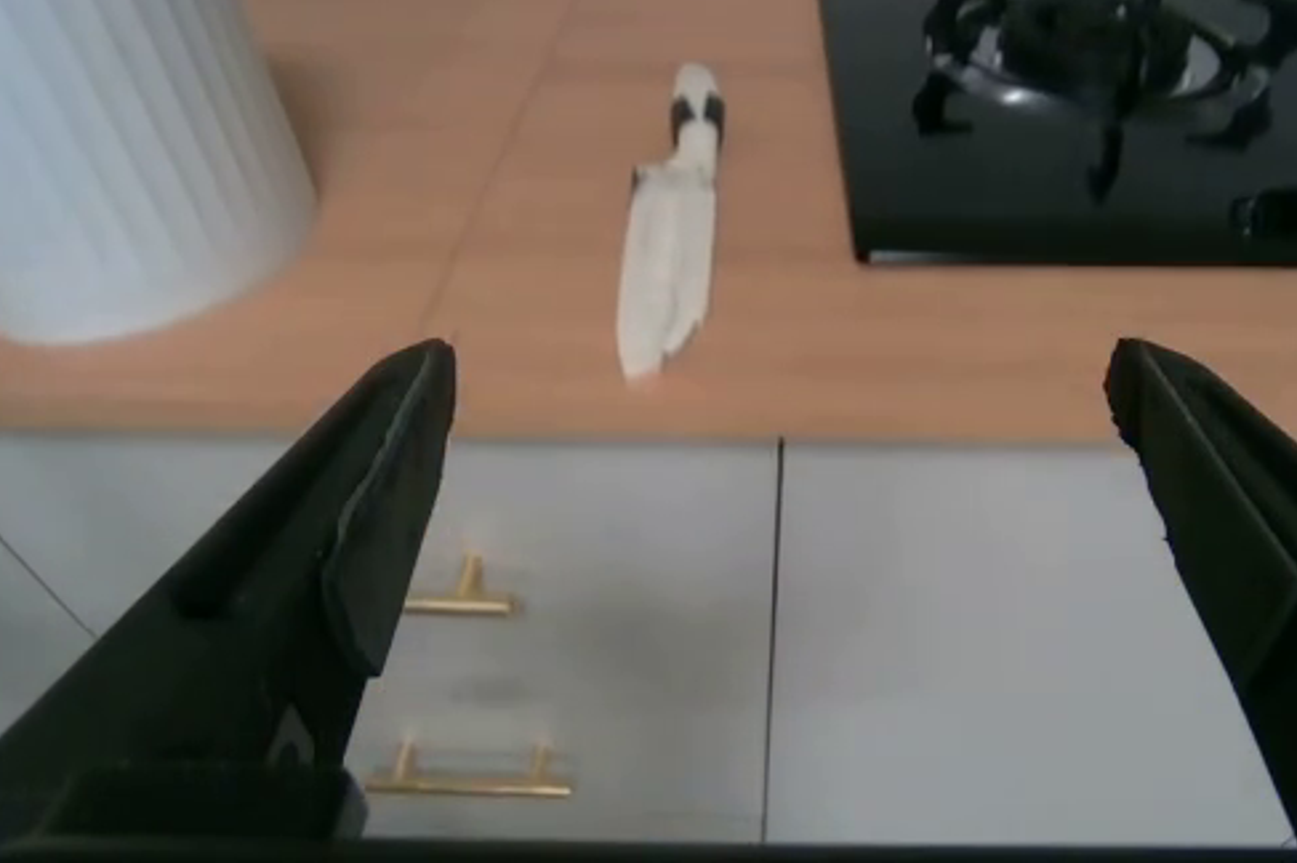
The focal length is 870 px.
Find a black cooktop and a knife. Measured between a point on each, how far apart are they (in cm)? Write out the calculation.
Black cooktop: at (973, 198), depth: about 45.0 cm
Knife: at (669, 219), depth: about 42.4 cm
Difference in the image plane: about 15.7 cm
Depth difference = 45.0 - 42.4 = 2.6 cm
Distance = sqrt(difference in the image plane^2 + depth difference^2) = sqrt(15.7^2 + 2.6^2) = 15.9 cm
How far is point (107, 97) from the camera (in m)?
0.317
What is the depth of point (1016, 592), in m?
0.447
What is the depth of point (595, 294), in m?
0.406
